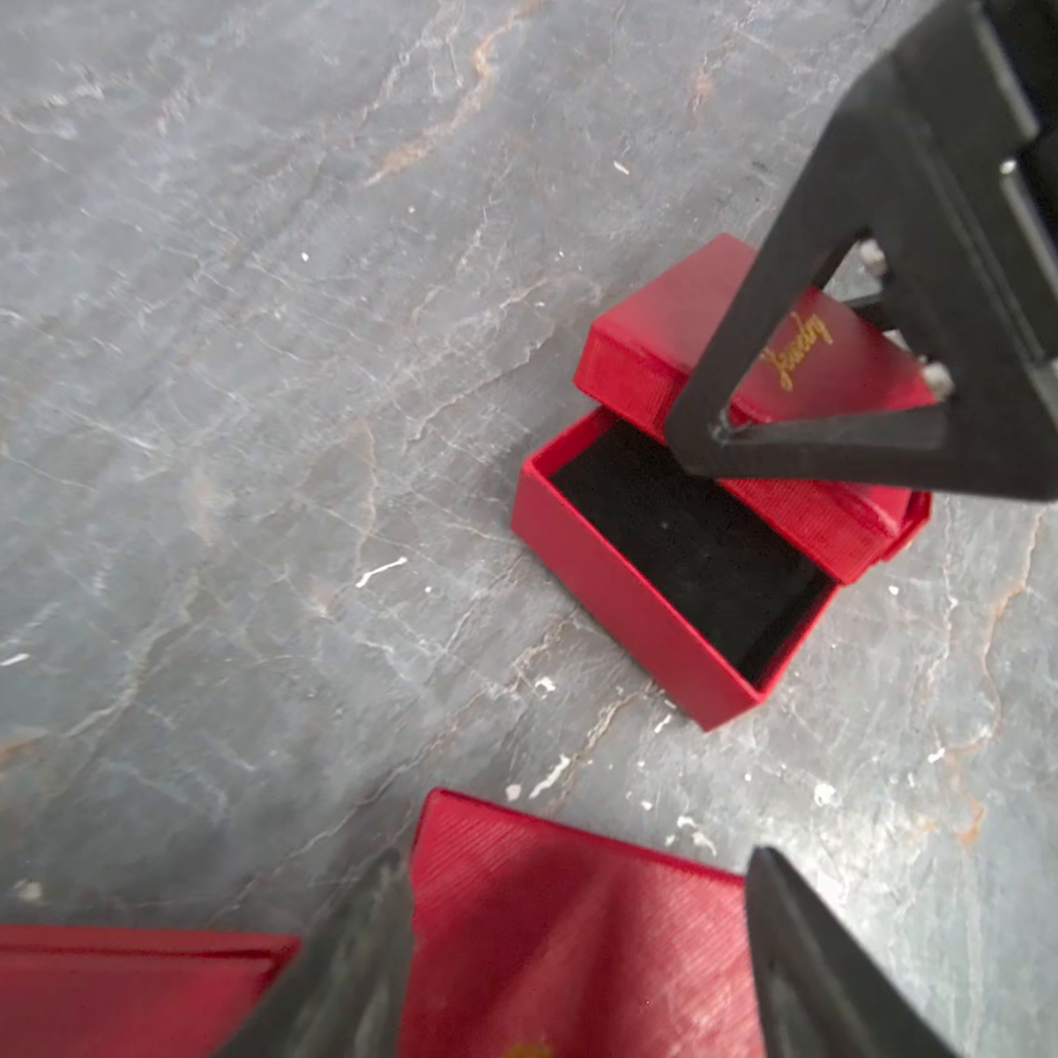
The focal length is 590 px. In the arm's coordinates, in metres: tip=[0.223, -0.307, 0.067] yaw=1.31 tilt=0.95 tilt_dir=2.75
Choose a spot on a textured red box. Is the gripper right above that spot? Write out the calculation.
Textured red box: at (578, 935)
Where the gripper would land: (553, 867)
Offset right in the picture ≈ 0.005 m
Offset up in the picture ≈ -0.011 m
Picture right, in the arm's axes = (cos(yaw), sin(yaw)) = (cos(1.31), sin(1.31)) = (0.258, 0.966)
Picture up, in the arm's axes = (-sin(yaw), cos(yaw)) = (-0.966, 0.258)
Move = offset right × picture right + offset up × picture up = 0.005 × (0.258, 0.966) + (-0.011) × (-0.966, 0.258) = (0.012, 0.002) m
Target = tip + move = (0.223, -0.307) + (0.012, 0.002) = (0.235, -0.305) m
Length of the move = √(0.012² + 0.002²) = 0.012 m
Lined up (within 0.02 m)? 0.012 < 0.02, so yes
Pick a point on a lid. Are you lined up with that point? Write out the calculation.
Lid: at (831, 368)
Where the gripper would land: (553, 867)
Offset right in the picture ≈ 0.069 m
Offset up in the picture ≈ 0.110 m
Picture right, in the arm's axes = (cos(yaw), sin(yaw)) = (cos(1.31), sin(1.31)) = (0.258, 0.966)
Picture up, in the arm's axes = (-sin(yaw), cos(yaw)) = (-0.966, 0.258)
Move = offset right × picture right + offset up × picture up = 0.069 × (0.258, 0.966) + 0.110 × (-0.966, 0.258) = (-0.088, 0.095) m
Target = tip + move = (0.223, -0.307) + (-0.088, 0.095) = (0.135, -0.212) m
Length of the move = √((-0.088)² + 0.095²) = 0.129 m
Lined up (within 0.02 m)? 0.129 ≥ 0.02, so no
